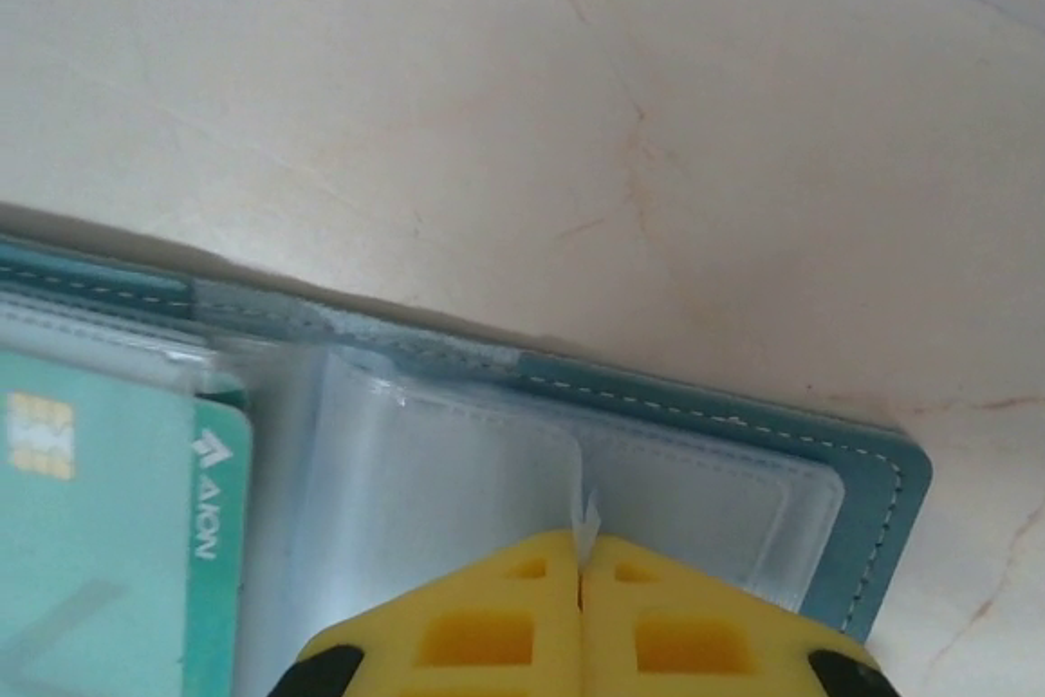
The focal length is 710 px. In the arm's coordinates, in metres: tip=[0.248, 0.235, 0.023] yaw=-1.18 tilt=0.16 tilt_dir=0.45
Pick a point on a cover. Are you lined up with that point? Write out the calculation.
Cover: pixel (876, 488)
Going straight down, the gripper lands at: (584, 538)
Offset right in the picture ~ 0.041 m
Offset up in the picture ~ 0.008 m
Picture right, in the arm's axes = (cos(yaw), sin(yaw)) = (cos(-1.18), sin(-1.18)) = (0.381, -0.925)
Picture up, in the arm's axes = (-sin(yaw), cos(yaw)) = (0.925, 0.381)
Move = offset right * picture right + offset up * picture up = 0.041 * (0.381, -0.925) + 0.008 * (0.925, 0.381) = (0.023, -0.035) m
New position = tip + move = (0.248, 0.235) + (0.023, -0.035) = (0.271, 0.200) m
Length of the move = sqrt(0.023**2 + (-0.035)**2) = 0.042 m
Lined up (within 0.02 m)? 0.042 >= 0.02, so no
